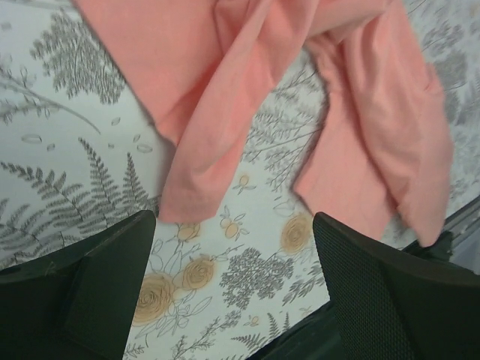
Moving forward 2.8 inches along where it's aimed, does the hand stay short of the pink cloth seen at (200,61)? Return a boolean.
true
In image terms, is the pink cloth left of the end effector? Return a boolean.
true
